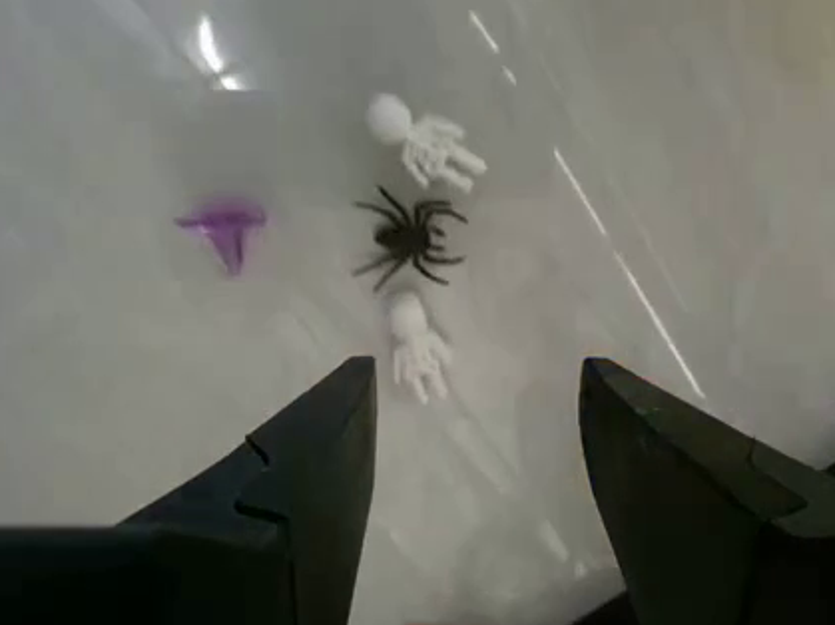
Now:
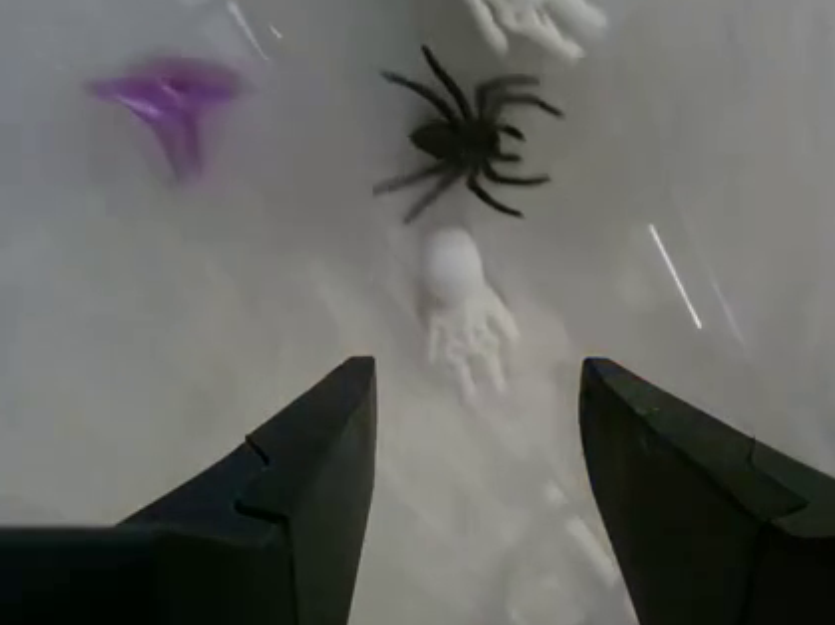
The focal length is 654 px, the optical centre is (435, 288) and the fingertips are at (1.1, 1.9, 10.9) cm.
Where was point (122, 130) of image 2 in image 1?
[195, 247]
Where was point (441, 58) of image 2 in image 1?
[390, 191]
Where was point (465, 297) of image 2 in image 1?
[414, 335]
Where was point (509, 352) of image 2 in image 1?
[448, 371]
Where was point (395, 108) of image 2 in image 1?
[363, 224]
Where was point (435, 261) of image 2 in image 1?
[395, 313]
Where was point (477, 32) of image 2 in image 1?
[410, 177]
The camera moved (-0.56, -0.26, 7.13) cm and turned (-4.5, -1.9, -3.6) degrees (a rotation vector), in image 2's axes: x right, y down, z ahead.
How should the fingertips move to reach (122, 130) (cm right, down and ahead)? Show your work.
Match in image 1: (195, 247)
Lens distortion: small
Without the rotation = (195, 247) rotated by (4.5, 1.9, 3.6) degrees = (222, 182)
Disparity in x = 222 - 122 = 100 px
Pixels from centre = 222 - 435 = -213 px
Depth = (focal length * move right - pixels from centre * move ahead) / disparity = (654 * (-0.56) - (-213) * 7.13) / 100 = (-366.24 - (-1518.69)) / 100 = 1152.45 / 100 = 11.5 cm
Right of the camera = (x - centre x) * depth / focal length = (122 - 435) * 11.5 / 654 = -5.5 cm
Down from the camera = (y - centre y) * depth / focal length = (130 - 288) * 11.5 / 654 = -2.8 cm
From the fingertips = (right, down, depth) - fingertips = (-5.5, -2.8, 11.5) - (1.1, 1.9, 10.9) = (-6.6, -4.7, 0.6) cm
Would closing now pinch that exact spot? no
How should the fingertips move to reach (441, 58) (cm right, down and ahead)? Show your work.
Match in image 1: (390, 191)
Lens distortion: small
Without the rotation = (390, 191) rotated by (4.5, 1.9, 3.6) degrees = (419, 136)
Disparity in y = 136 - 58 = 78 px
Pixels from centre = 136 - 288 = -152 px
Depth = (focal length * move down - pixels from centre * move ahead) / disparity = (654 * (-0.26) - (-152) * 7.13) / 78 = (-170.04 - (-1083.76)) / 78 = 913.72 / 78 = 11.7 cm
Right of the camera = (x - centre x) * depth / focal length = (441 - 435) * 11.7 / 654 = 0.1 cm
Down from the camera = (y - centre y) * depth / focal length = (58 - 288) * 11.7 / 654 = -4.1 cm
From the fingertips = (right, down, depth) - fingertips = (0.1, -4.1, 11.7) - (1.1, 1.9, 10.9) = (-1.0, -6.0, 0.8) cm
Would closing now pinch that exact spot? no
